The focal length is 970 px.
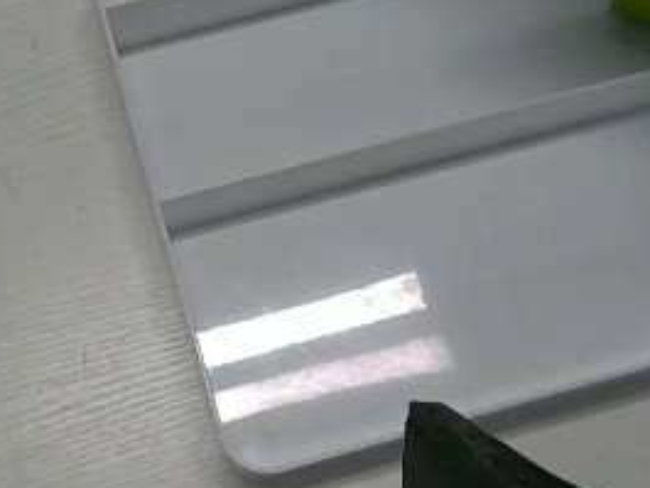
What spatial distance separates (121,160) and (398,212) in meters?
0.109

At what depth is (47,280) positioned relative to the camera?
0.357m

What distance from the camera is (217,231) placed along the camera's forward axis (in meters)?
0.368

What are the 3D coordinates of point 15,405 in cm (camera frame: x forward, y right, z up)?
(34.1, -11.3, -5.9)

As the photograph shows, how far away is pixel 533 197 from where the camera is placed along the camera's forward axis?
1.270ft

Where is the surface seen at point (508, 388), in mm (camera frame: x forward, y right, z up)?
(363, 66, -53)

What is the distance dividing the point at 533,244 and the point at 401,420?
0.086 metres

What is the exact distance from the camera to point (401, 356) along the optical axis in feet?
1.187

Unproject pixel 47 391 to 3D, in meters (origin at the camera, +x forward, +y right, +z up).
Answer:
(0.344, -0.102, -0.054)

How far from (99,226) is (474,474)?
0.275 m

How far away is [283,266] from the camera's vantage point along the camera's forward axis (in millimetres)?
367

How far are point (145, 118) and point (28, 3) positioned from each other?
7.3 cm

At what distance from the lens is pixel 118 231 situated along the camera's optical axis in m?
0.367

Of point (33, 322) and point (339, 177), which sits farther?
point (339, 177)

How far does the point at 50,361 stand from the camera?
347mm

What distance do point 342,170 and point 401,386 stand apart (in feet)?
0.274

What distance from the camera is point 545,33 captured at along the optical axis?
41.0 cm

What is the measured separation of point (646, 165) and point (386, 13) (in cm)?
11.8

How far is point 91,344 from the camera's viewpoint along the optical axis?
0.351 metres

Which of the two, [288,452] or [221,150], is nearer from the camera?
[288,452]
